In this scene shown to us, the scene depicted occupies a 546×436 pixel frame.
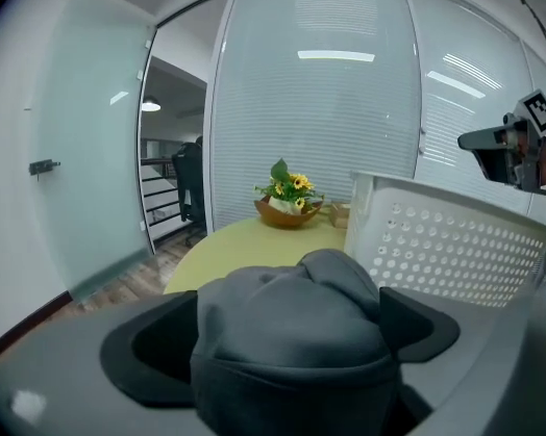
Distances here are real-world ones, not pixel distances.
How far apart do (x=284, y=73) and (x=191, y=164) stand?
4.068 feet

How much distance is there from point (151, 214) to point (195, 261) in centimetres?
202.6

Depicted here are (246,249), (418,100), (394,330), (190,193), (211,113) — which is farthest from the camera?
(190,193)

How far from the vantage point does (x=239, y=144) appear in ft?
2.704

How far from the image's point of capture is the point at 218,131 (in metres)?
0.840

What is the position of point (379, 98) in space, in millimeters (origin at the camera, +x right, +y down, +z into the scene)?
(485, -573, 530)

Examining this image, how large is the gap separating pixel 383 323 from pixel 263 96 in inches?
37.51

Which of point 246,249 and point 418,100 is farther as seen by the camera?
point 418,100

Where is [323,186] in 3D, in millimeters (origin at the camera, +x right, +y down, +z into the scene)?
(250, -158, 749)

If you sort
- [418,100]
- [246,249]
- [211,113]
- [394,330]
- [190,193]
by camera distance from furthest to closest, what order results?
[190,193] > [211,113] > [418,100] > [246,249] > [394,330]

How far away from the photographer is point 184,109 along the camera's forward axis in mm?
2671

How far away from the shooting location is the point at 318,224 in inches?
22.38

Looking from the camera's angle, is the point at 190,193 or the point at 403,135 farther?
the point at 190,193

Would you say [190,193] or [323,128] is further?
[190,193]

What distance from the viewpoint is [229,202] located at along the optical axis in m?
0.956

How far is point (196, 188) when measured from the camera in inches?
62.26

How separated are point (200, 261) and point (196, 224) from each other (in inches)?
88.43

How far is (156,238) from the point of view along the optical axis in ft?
5.632

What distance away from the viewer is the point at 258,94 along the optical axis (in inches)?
27.86

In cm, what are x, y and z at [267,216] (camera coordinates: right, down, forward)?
(-1.9, -0.3, 51.7)

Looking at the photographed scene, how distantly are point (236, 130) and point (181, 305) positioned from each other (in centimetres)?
92.2

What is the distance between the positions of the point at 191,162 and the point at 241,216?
0.982m

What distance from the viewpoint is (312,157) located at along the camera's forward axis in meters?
0.725
